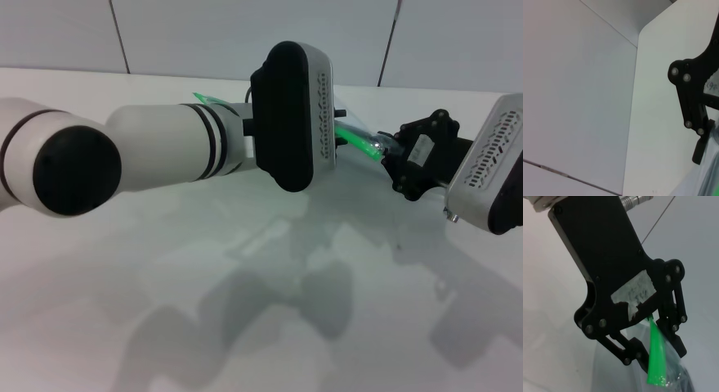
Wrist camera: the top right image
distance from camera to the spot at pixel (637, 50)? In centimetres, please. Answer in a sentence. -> The depth of the spot at pixel (637, 50) is 67.0 cm.
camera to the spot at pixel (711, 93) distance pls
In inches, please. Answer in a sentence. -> The camera is separated from the spot at pixel (711, 93) by 5.7 in.
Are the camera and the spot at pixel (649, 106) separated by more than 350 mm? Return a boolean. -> True
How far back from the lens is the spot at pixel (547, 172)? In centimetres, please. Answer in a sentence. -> The spot at pixel (547, 172) is at a depth of 37.1 cm.
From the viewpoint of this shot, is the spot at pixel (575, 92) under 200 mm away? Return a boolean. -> False
